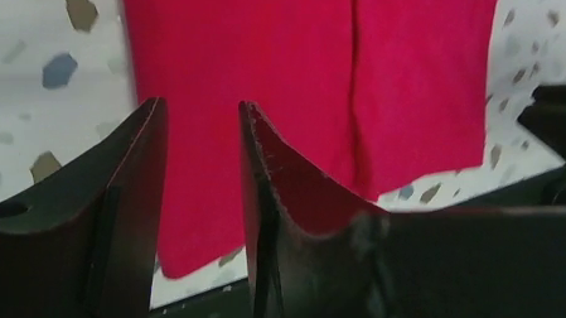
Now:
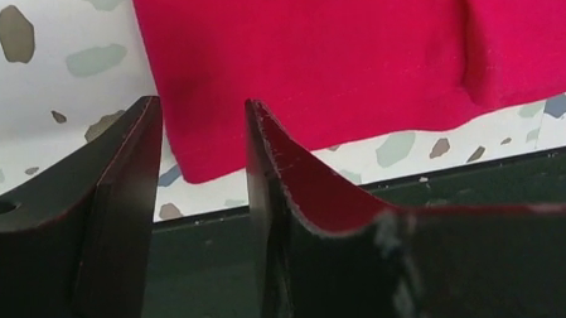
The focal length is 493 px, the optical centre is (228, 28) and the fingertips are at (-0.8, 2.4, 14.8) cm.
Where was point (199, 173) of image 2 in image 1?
[177, 271]
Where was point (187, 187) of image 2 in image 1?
[161, 282]
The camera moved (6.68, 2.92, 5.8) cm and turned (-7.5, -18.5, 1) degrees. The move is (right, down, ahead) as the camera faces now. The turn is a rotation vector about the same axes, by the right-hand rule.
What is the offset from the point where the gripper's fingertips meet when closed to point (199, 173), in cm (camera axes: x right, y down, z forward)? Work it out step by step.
Match in image 1: (177, 271)
Lens distortion: small
With the camera's turn undone = (177, 271) rotated by (7.5, 18.5, -1) degrees = (340, 198)
Shift in x = 340 - 199 = 141 px
Pixels from centre = 340 - 228 = 112 px
Depth = (focal length · move right - pixels from centre · move ahead) / shift = (493 · 6.68 - 112 · 5.8) / 141 = (3293.24 - 649.6) / 141 = 2643.64 / 141 = 18.7 cm
Right of the camera = (x - centre x) · depth / focal length = (199 - 228) · 18.7 / 493 = -1.1 cm
Down from the camera = (y - centre y) · depth / focal length = (173 - 28) · 18.7 / 493 = 5.5 cm
From the fingertips = (right, down, depth) - fingertips = (-1.1, 5.5, 18.7) - (-0.8, 2.4, 14.8) = (-0.3, 3.1, 3.9) cm
Between the fingers? no
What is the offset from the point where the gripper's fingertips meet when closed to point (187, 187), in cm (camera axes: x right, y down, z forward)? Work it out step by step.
Match in image 1: (161, 282)
Lens distortion: small
With the camera's turn undone = (161, 282) rotated by (7.5, 18.5, -1) degrees = (325, 206)
Shift in x = 325 - 187 = 138 px
Pixels from centre = 325 - 228 = 97 px
Depth = (focal length · move right - pixels from centre · move ahead) / shift = (493 · 6.68 - 97 · 5.8) / 138 = (3293.24 - 562.6) / 138 = 2730.64 / 138 = 19.8 cm
Right of the camera = (x - centre x) · depth / focal length = (187 - 228) · 19.8 / 493 = -1.6 cm
Down from the camera = (y - centre y) · depth / focal length = (187 - 28) · 19.8 / 493 = 6.4 cm
From the fingertips = (right, down, depth) - fingertips = (-1.6, 6.4, 19.8) - (-0.8, 2.4, 14.8) = (-0.8, 4.0, 5.0) cm
Between the fingers? no
